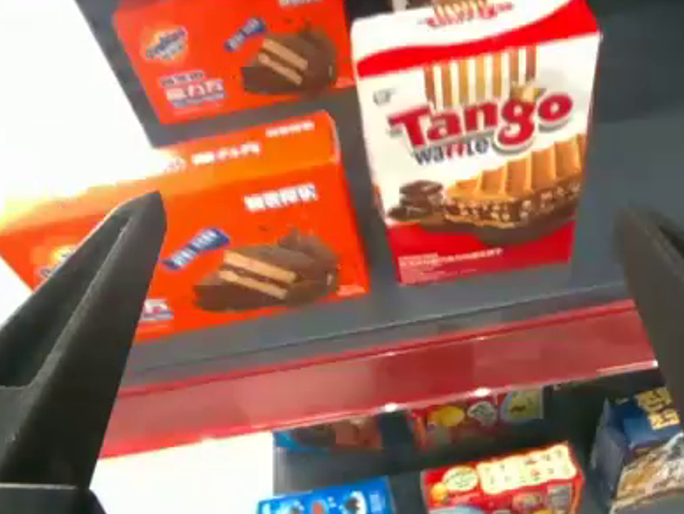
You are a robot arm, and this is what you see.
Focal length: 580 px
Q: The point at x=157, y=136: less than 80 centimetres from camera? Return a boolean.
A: true
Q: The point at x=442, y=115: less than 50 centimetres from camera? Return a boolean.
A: true
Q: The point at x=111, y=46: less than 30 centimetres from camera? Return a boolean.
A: false
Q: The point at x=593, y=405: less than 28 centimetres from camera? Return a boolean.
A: false
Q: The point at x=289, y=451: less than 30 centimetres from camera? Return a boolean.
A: false
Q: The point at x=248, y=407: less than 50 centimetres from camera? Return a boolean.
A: true
